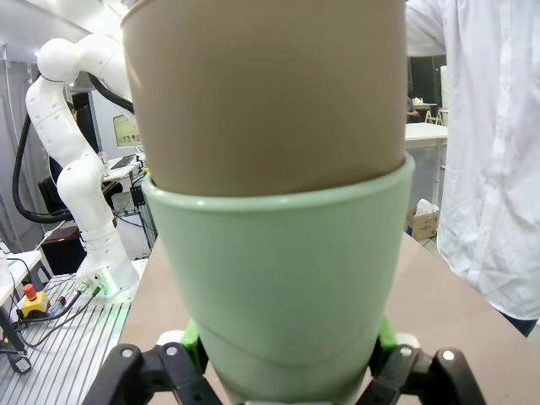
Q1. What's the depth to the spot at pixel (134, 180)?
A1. around 2.3 metres

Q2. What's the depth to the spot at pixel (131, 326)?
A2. around 0.5 metres

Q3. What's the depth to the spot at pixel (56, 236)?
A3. around 2.1 metres

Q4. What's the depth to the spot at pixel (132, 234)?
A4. around 2.4 metres

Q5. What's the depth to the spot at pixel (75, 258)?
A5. around 2.0 metres

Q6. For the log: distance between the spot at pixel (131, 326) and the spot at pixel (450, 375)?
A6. around 0.5 metres

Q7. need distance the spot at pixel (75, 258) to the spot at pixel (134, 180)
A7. around 0.8 metres

